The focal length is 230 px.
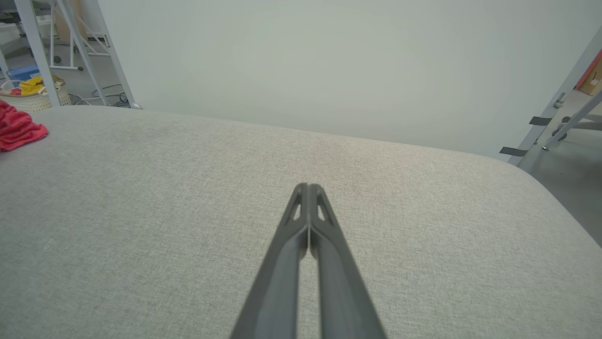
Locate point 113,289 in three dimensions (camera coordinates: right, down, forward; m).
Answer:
(-0.168, 0.109, 0.199)

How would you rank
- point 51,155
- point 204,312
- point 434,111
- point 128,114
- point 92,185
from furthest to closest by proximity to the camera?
point 434,111, point 128,114, point 51,155, point 92,185, point 204,312

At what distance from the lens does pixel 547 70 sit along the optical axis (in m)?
0.473

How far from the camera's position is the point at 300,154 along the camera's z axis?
377mm

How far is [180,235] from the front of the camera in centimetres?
24.3

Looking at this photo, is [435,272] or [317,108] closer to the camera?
[435,272]

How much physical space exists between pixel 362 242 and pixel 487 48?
0.524 m

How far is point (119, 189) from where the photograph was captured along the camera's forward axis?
28.7cm

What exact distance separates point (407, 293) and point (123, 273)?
266 mm

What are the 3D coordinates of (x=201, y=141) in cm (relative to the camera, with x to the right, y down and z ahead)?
(-16.7, -4.6, 38.7)

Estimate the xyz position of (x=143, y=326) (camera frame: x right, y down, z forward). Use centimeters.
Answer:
(-12.7, 12.9, 18.1)

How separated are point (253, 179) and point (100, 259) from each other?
0.591 feet

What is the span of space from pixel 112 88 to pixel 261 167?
1.776 meters

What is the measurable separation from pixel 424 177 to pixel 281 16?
46.5 centimetres

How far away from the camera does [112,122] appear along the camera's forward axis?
1.409 feet

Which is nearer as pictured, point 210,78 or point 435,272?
point 435,272

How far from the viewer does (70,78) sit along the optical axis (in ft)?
5.567

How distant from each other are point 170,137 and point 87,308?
271mm

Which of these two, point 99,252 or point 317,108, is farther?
point 317,108

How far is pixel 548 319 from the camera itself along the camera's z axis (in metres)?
0.200

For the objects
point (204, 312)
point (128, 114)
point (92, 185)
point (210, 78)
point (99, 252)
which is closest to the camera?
point (204, 312)

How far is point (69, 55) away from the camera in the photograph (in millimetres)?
2070

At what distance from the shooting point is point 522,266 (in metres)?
0.242
